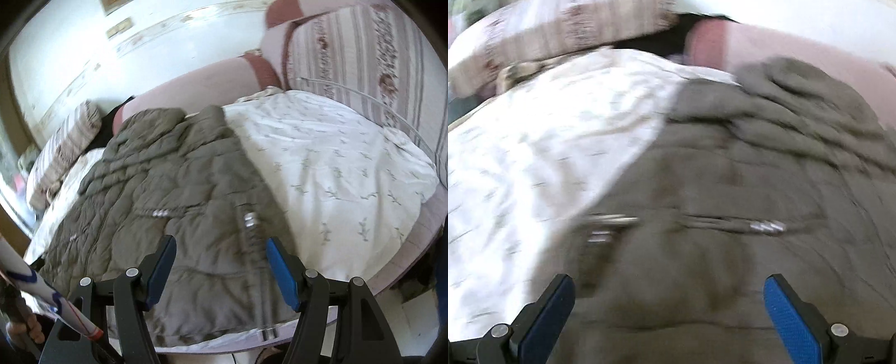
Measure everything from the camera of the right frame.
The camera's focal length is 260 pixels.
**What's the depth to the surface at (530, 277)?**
Approximately 157 millimeters

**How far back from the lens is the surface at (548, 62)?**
Approximately 624 millimeters

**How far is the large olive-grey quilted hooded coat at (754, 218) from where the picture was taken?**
Approximately 209 millimeters

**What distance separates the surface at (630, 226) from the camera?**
Approximately 179 millimeters

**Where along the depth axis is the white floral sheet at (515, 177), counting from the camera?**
Approximately 265 millimeters

